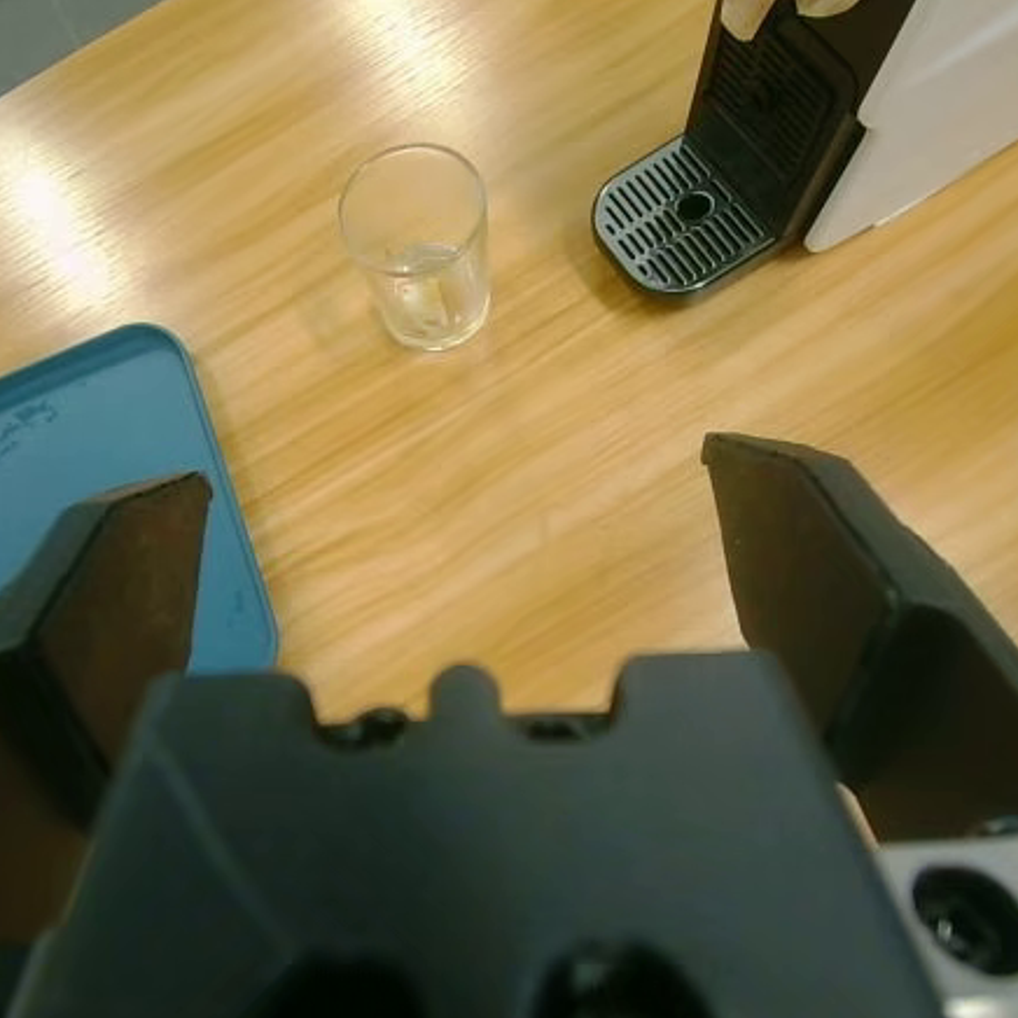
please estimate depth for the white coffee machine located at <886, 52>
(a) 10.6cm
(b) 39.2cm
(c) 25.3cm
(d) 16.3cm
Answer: c
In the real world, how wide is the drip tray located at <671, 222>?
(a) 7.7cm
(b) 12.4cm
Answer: a
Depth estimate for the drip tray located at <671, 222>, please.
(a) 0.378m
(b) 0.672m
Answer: a
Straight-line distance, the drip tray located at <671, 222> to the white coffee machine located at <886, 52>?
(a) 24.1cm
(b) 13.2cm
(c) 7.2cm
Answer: b
